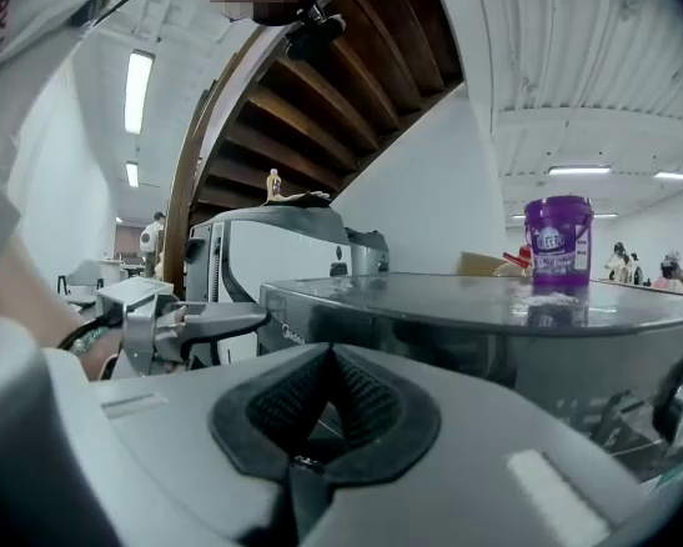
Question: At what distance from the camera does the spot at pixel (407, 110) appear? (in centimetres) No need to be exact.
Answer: 131

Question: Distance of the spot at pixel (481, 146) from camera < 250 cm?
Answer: Yes

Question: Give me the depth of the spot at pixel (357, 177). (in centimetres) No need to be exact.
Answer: 171

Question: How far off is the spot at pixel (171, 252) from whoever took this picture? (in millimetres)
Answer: 1068

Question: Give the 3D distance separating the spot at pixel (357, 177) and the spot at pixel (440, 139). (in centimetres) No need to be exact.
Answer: 84

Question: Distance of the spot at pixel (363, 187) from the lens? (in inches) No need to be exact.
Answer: 67

